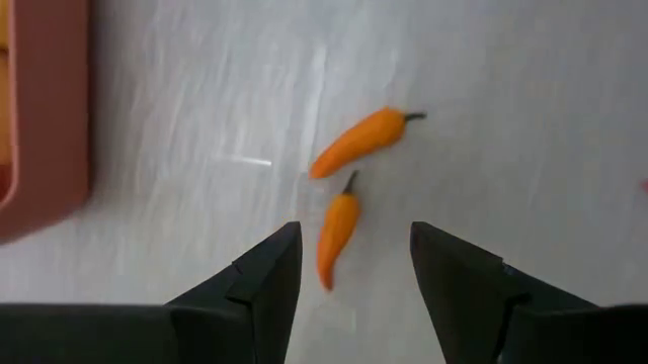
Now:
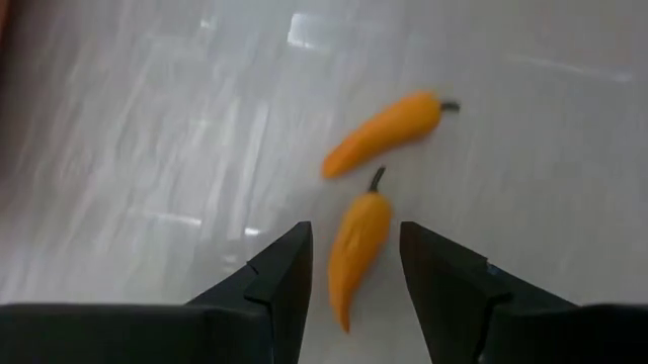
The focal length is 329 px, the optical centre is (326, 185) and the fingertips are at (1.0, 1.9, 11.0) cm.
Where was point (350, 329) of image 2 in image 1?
[333, 288]
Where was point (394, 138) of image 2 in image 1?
[363, 148]
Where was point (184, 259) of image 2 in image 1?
[219, 239]
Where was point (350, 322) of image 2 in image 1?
[333, 282]
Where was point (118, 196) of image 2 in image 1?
[174, 194]
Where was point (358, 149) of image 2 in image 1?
[336, 159]
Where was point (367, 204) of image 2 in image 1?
[341, 202]
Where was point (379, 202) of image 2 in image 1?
[352, 198]
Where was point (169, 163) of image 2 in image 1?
[203, 169]
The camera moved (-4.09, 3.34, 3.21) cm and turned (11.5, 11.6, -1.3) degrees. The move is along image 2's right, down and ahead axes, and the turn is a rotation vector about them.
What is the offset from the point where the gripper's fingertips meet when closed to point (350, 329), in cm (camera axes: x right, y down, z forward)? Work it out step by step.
Same point in image 1: (333, 288)
Lens distortion: small
Corrected for the turn = (333, 288) rotated by (-11.5, -11.6, 1.3) degrees = (260, 369)
Shift in x = 260 - 350 = -90 px
Pixels from centre = 260 - 326 = -66 px
Depth = (focal length * move right - pixels from centre * move ahead) / shift = (329 * (-4.09) - (-66) * 3.21) / (-90) = (-1345.61 - (-211.86)) / (-90) = -1133.75 / (-90) = 12.6 cm
Right of the camera = (x - centre x) * depth / focal length = (350 - 326) * 12.6 / 329 = 0.9 cm
Down from the camera = (y - centre y) * depth / focal length = (329 - 185) * 12.6 / 329 = 5.5 cm
From the fingertips = (right, down, depth) - fingertips = (0.9, 5.5, 12.6) - (1.0, 1.9, 11.0) = (-0.1, 3.6, 1.6) cm
Is that point where the fingertips would close? no
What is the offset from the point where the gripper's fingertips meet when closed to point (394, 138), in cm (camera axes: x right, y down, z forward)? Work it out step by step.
Same point in image 1: (363, 148)
Lens distortion: small
Corrected for the turn = (363, 148) rotated by (-11.5, -11.6, 1.3) degrees = (296, 215)
Shift in x = 296 - 394 = -98 px
Pixels from centre = 296 - 326 = -30 px
Depth = (focal length * move right - pixels from centre * move ahead) / shift = (329 * (-4.09) - (-30) * 3.21) / (-98) = (-1345.61 - (-96.3)) / (-98) = -1249.31 / (-98) = 12.7 cm
Right of the camera = (x - centre x) * depth / focal length = (394 - 326) * 12.7 / 329 = 2.6 cm
Down from the camera = (y - centre y) * depth / focal length = (138 - 185) * 12.7 / 329 = -1.8 cm
From the fingertips = (right, down, depth) - fingertips = (2.6, -1.8, 12.7) - (1.0, 1.9, 11.0) = (1.6, -3.7, 1.7) cm
Is that point where the fingertips would close? no
